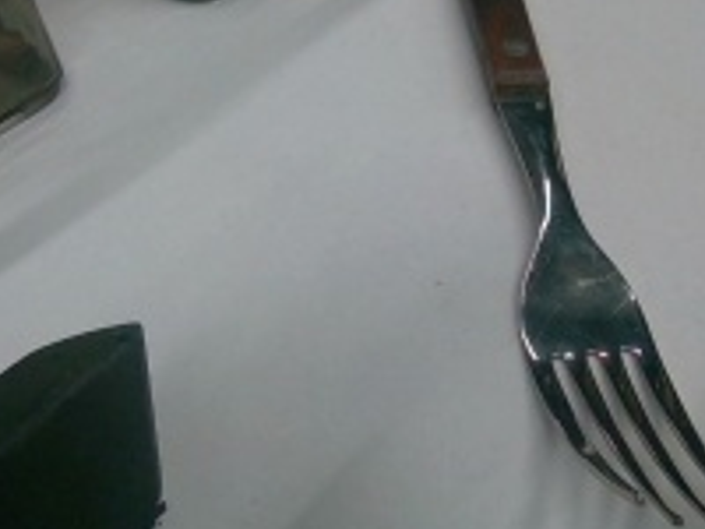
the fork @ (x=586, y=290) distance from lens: 142 millimeters
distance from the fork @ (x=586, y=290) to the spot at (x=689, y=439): 33 millimeters
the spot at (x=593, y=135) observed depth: 172 millimeters
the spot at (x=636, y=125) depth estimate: 174 millimeters
